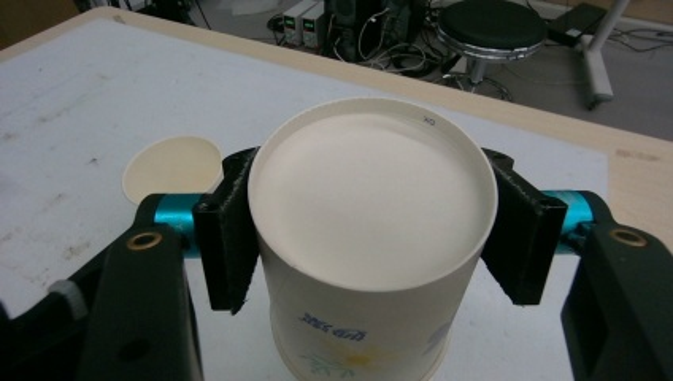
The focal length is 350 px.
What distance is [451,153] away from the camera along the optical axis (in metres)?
0.094

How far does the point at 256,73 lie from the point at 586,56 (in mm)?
1768

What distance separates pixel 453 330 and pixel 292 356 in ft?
0.599

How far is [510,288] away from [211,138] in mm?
363

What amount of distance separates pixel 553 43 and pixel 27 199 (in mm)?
2237

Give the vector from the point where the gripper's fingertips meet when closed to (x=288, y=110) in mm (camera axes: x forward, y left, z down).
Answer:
(304, 67, -102)

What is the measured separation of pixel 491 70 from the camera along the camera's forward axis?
1.675 meters

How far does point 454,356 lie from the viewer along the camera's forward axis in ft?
0.782

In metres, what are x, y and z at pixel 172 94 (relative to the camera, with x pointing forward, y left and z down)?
(0.446, 0.213, -0.124)

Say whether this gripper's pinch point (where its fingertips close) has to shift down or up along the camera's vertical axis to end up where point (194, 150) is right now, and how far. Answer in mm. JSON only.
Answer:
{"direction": "up", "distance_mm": 38}

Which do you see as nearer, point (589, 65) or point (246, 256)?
point (246, 256)

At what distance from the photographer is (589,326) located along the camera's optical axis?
0.066 meters

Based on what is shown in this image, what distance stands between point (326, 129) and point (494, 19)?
114.0cm

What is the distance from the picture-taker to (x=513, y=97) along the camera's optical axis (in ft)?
5.018

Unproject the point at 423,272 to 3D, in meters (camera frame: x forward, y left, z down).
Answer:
(0.075, -0.019, 0.018)

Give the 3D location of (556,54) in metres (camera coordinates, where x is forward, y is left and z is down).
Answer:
(1.757, -1.129, -0.694)

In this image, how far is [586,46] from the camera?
1.647 metres

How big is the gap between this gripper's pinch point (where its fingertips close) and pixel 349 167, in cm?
2.5

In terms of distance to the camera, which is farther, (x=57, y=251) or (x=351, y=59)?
(x=351, y=59)

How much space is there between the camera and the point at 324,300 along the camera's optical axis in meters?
0.073

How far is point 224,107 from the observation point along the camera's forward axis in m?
0.425

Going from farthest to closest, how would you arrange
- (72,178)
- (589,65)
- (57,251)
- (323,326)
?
(589,65), (72,178), (57,251), (323,326)

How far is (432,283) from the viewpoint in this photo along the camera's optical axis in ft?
0.227

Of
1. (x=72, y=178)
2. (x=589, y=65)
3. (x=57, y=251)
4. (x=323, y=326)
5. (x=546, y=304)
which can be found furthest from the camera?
(x=589, y=65)

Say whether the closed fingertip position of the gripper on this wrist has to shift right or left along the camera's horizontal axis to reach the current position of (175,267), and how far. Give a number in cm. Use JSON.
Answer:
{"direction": "left", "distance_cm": 3.7}

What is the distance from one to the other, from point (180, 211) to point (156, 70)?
489 mm
